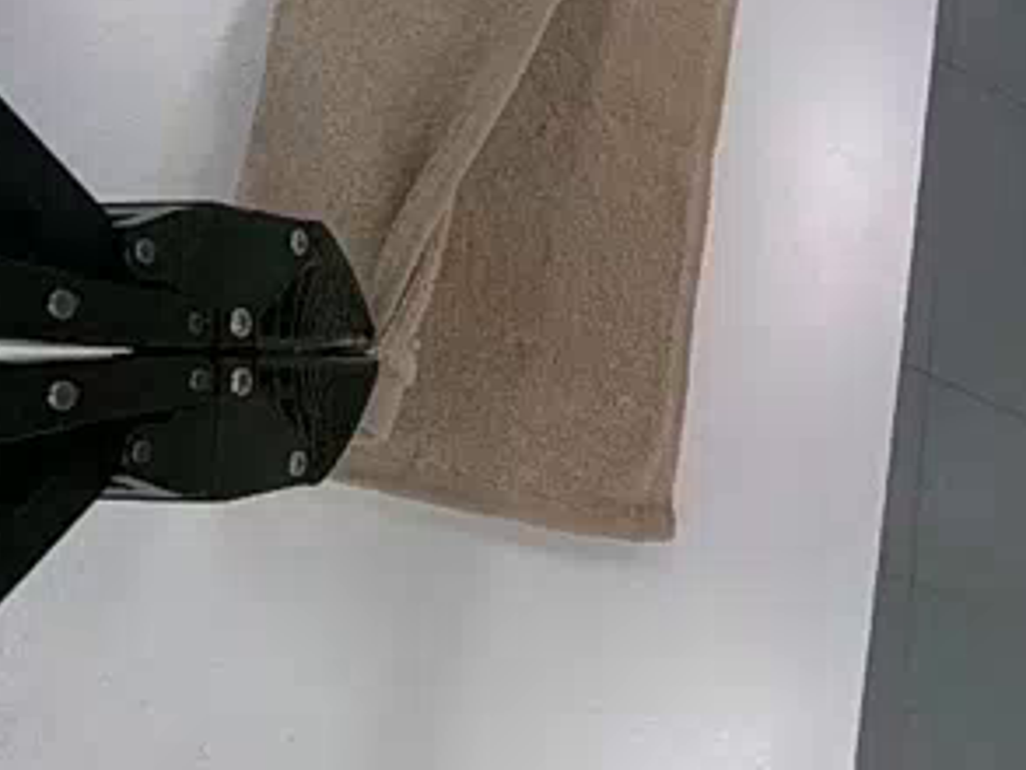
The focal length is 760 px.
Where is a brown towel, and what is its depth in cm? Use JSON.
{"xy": [432, 138], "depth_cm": 30.7}
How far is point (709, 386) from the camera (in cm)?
35.4
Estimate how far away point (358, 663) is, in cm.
27.0
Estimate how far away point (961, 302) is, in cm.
157.1
